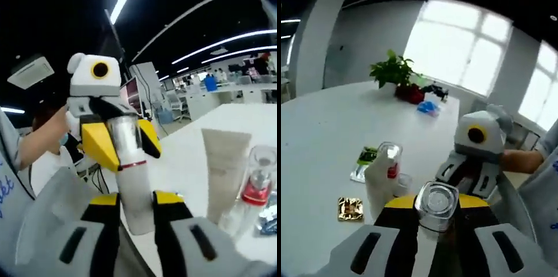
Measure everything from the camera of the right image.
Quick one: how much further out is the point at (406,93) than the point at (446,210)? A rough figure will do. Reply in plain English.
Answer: My estimate is 0.94 metres.
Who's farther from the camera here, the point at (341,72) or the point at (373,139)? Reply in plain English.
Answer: The point at (341,72) is the farther one.
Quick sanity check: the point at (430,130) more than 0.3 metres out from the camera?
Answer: Yes.
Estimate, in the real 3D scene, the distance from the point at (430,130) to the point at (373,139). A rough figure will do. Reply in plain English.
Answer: Approximately 0.30 metres.
